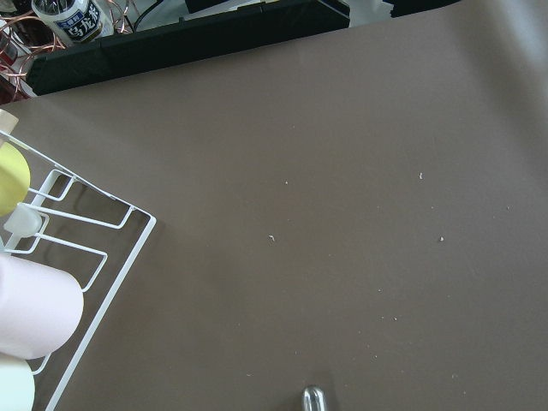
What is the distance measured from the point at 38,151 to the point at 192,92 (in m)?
0.190

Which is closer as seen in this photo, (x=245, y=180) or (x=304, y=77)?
(x=245, y=180)

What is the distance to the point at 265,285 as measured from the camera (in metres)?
0.411

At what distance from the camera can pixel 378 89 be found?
1.524ft

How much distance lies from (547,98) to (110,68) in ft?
1.664

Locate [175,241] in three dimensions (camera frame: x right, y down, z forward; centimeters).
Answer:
(-10.7, 3.6, 42.8)

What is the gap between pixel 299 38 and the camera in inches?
19.18

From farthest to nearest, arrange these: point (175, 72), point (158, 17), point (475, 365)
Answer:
point (158, 17) → point (175, 72) → point (475, 365)

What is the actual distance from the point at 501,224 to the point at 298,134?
0.779 ft

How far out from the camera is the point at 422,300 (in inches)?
15.82

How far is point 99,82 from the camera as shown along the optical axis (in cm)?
48.2

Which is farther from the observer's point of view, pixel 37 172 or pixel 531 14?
pixel 531 14

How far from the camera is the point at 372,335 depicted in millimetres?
395

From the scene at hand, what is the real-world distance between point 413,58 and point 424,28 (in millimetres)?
45

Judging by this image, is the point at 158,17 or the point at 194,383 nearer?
the point at 194,383

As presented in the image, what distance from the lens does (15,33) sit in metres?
0.555

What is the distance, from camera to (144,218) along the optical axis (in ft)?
1.427

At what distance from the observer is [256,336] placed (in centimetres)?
39.9

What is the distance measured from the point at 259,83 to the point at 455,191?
0.253 m

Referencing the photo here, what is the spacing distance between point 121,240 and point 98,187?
0.069m

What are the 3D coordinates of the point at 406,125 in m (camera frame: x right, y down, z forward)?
(0.149, -0.093, 0.451)

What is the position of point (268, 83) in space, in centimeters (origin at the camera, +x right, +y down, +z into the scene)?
(-0.7, -14.7, 47.2)

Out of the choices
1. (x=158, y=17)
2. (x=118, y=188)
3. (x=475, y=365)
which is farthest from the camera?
(x=158, y=17)
